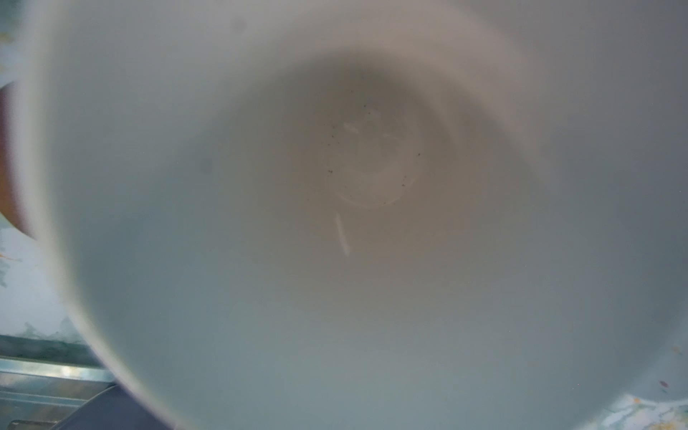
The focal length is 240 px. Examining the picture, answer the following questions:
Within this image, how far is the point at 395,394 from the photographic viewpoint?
6.5 cm

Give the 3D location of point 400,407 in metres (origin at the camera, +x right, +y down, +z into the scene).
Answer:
(0.011, 0.047, 0.061)

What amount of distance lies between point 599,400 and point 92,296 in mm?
91

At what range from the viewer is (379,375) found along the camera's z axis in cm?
7.1

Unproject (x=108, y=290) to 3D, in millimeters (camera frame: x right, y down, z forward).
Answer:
(-45, 14, 44)

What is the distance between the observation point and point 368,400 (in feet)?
0.244

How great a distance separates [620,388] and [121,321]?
0.090 meters

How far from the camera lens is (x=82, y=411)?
0.172 metres

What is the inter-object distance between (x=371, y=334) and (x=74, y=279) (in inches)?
2.42

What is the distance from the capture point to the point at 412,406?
7.3 centimetres

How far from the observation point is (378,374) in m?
0.071

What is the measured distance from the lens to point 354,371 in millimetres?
74

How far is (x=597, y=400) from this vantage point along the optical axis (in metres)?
0.043

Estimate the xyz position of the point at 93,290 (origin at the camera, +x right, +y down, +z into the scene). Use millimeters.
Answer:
(-46, 13, 42)

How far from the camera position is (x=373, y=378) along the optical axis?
2.67 inches

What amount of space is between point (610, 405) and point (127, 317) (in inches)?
3.45
